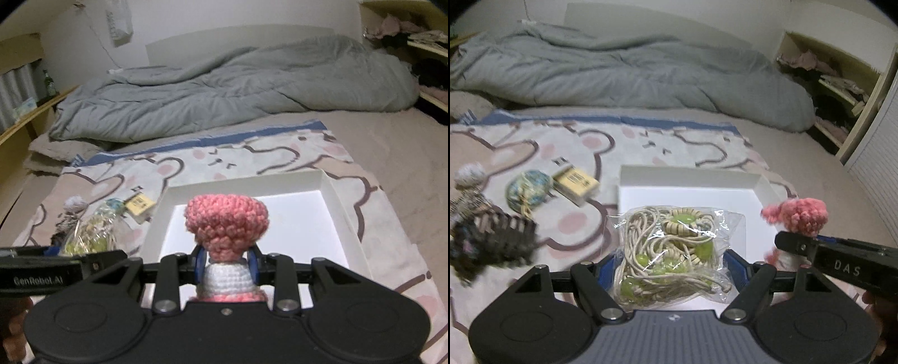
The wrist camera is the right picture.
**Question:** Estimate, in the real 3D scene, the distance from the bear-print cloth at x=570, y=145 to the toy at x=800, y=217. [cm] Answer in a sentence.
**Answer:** The bear-print cloth at x=570, y=145 and the toy at x=800, y=217 sit about 44.7 cm from each other.

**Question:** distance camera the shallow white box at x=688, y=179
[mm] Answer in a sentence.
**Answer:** The camera is separated from the shallow white box at x=688, y=179 by 402 mm.

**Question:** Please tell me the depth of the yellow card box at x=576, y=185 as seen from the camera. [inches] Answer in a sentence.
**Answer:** From the lens, the yellow card box at x=576, y=185 is about 12.4 in away.

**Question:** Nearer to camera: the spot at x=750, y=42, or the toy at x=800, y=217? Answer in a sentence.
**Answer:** Out of the spot at x=750, y=42 and the toy at x=800, y=217, closest to the camera is the toy at x=800, y=217.

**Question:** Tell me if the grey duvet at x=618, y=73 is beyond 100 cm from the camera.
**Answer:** nope

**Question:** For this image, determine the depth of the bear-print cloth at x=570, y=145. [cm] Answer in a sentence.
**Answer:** Along the camera's viewing axis, the bear-print cloth at x=570, y=145 is 41.2 cm out.

